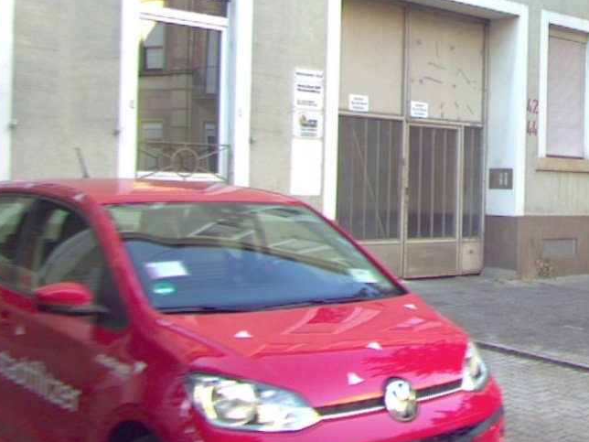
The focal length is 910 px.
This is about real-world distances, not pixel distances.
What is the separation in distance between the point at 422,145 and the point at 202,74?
12.6 ft

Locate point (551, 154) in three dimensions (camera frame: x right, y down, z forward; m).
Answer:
(3.75, -0.94, 12.94)

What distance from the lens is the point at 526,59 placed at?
12.6 metres

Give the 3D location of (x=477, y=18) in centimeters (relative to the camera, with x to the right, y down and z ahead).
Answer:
(264, -283, 1287)

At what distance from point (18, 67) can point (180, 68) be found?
423cm

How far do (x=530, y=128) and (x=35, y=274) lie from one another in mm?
9364

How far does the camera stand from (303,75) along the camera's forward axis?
10.6 meters

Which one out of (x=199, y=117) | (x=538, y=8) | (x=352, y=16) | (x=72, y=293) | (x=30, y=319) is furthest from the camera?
(x=538, y=8)

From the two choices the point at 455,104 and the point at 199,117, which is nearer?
the point at 199,117

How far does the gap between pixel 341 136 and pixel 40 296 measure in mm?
7937

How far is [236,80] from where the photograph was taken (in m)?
10.2

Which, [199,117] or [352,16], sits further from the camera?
[352,16]

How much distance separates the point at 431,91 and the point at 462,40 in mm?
966

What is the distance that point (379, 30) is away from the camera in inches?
470

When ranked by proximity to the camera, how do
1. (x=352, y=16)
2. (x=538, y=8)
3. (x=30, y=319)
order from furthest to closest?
1. (x=538, y=8)
2. (x=352, y=16)
3. (x=30, y=319)

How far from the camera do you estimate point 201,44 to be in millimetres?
12520

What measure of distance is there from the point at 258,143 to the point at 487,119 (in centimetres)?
421

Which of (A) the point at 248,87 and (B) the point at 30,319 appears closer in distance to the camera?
(B) the point at 30,319

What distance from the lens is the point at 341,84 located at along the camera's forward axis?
11.7 meters

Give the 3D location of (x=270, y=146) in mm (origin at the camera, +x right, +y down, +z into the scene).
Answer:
(-239, -804, 10418)

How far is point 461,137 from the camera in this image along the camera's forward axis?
12.8m

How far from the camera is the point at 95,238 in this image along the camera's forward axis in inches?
195

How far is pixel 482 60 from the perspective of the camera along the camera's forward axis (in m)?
13.0
